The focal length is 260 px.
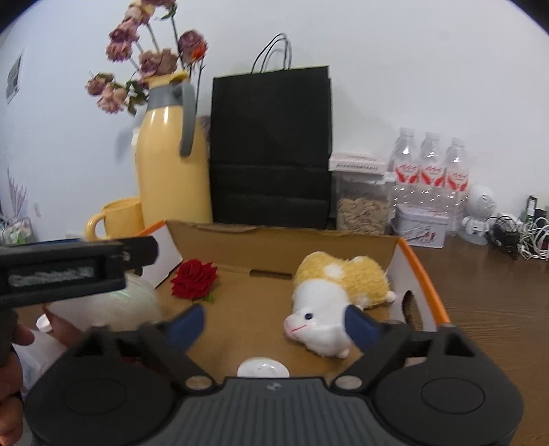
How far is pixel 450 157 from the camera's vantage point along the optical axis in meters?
0.44

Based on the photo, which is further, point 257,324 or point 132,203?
point 132,203

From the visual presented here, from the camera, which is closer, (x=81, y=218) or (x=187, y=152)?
(x=187, y=152)

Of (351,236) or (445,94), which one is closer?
(351,236)

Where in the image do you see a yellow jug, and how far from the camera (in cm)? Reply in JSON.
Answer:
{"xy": [172, 164], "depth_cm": 38.7}

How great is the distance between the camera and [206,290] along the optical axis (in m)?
0.29

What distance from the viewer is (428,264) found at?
0.37 meters

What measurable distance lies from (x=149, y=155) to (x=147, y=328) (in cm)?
39.0

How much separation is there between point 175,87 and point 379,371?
459 mm

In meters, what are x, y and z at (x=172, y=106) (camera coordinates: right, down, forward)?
(-0.176, -0.243, 0.365)

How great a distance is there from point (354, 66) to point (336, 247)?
0.44m

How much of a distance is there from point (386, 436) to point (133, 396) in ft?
0.18

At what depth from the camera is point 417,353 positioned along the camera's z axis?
0.08 meters

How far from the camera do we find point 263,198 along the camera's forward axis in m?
0.51

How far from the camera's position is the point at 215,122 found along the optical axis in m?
0.48

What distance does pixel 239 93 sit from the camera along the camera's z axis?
1.469ft

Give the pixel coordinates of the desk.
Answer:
[497,292]

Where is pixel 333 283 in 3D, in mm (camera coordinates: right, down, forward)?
(54, 34, 234)

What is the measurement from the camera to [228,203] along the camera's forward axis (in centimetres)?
53.7

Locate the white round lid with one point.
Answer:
(263, 369)
